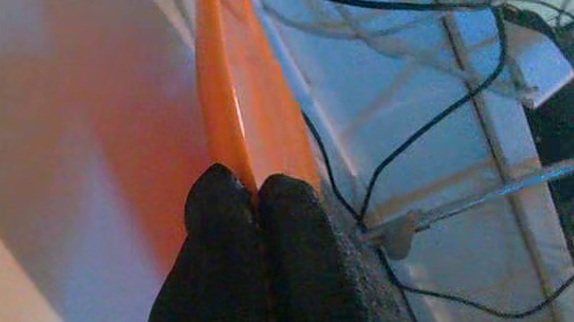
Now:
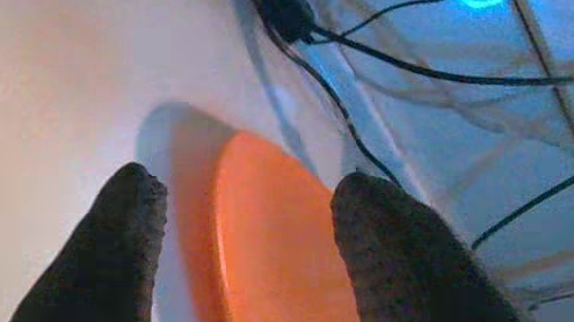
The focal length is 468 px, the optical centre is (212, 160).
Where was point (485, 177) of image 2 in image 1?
[386, 107]
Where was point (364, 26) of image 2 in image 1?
out of view
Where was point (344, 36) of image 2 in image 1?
out of view
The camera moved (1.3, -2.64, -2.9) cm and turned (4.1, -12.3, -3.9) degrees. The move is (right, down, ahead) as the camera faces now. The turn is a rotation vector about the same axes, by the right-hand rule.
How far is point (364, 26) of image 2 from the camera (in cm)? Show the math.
Match in image 1: out of view, so can't triangulate
Depth ≈ 48.7 cm
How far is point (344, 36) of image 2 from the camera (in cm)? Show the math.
Match in image 1: out of view, so can't triangulate
Depth ≈ 48.0 cm
